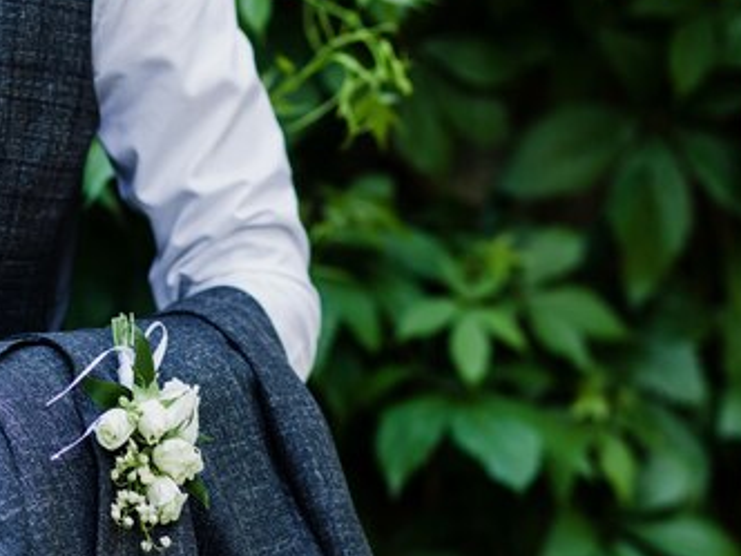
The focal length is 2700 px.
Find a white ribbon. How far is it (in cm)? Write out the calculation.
Pixel: (121, 376)
Edge pixels: (52, 461), (166, 324)
Span in pixels = √((166 - 52)² + (461 - 324)²) = 178 px
True span ≈ 9.5 cm
Distance = focal length × true span / span in pixels = 2700 × 9.5 / 178 = 144.1 cm
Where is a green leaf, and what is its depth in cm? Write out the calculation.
Pixel: (650, 215)
Edge pixels: (643, 295), (655, 141)
Span in pixels = √((655 - 643)² + (295 - 141)²) = 154 px
True span ≈ 12.1 cm
Distance = focal length × true span / span in pixels = 2700 × 12.1 / 154 = 212.1 cm
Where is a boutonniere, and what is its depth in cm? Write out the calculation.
Pixel: (143, 434)
Edge pixels: (123, 315), (166, 548)
Span in pixels = √((166 - 123)² + (548 - 315)²) = 237 px
True span ≈ 12.3 cm
Distance = focal length × true span / span in pixels = 2700 × 12.3 / 237 = 140.1 cm
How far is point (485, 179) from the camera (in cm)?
223.0
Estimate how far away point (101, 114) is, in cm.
158.9
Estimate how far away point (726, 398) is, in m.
2.168
